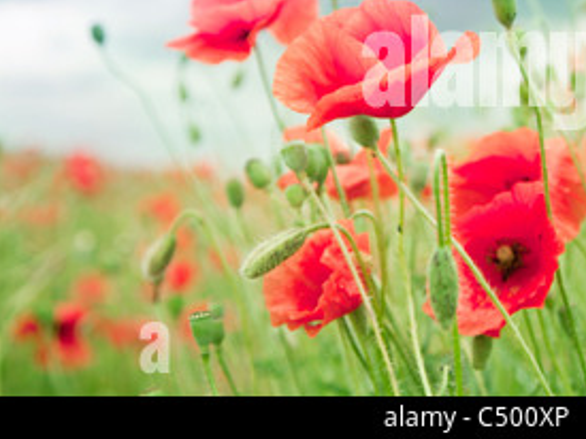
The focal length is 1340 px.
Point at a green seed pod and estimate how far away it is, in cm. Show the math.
Position in the image: (444, 286)
Edge pixels: (442, 248), (446, 327)
Span in the image = sqrt((446 - 442)**2 + (327 - 248)**2) = 79 px
Real span ~ 2.2 cm
Distance = focal length * real span / span in the image = 1340 * 2.2 / 79 = 37.3 cm
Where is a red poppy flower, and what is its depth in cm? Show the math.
Position in the image: (365, 62)
Edge pixels: (275, 86), (476, 35)
Span in the image = sqrt((476 - 275)**2 + (86 - 35)**2) = 207 px
Real span ~ 6.5 cm
Distance = focal length * real span / span in the image = 1340 * 6.5 / 207 = 42.1 cm
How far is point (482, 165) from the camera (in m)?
0.461
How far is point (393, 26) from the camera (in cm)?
42.6
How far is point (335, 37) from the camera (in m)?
0.416
